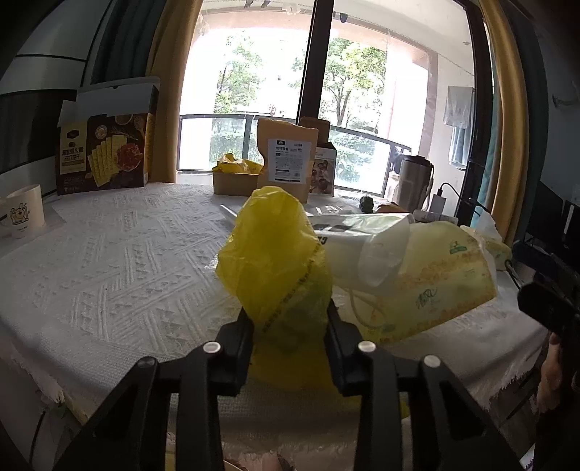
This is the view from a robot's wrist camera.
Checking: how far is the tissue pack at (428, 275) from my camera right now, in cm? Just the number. 14
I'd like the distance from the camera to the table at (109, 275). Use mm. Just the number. 183
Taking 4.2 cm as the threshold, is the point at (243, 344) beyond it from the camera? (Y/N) Y.
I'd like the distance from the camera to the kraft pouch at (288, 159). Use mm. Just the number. 460
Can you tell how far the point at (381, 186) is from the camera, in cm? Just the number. 232
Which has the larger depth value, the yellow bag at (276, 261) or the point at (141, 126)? point at (141, 126)
